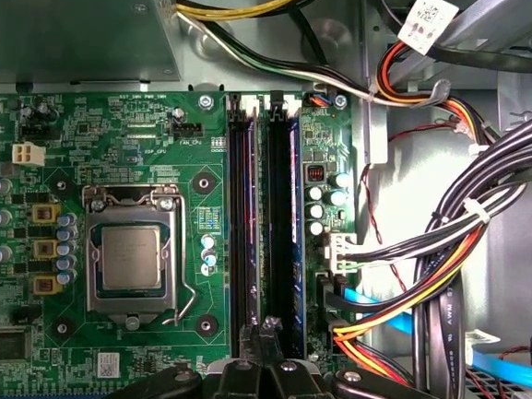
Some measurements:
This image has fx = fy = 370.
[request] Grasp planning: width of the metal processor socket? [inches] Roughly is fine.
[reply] The physical width of the metal processor socket comes out to 2 inches.
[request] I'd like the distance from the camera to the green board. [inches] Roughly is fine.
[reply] The depth at the green board is 8 inches.
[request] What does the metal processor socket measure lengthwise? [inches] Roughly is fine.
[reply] The span of the metal processor socket along its longest direction is 3 inches.
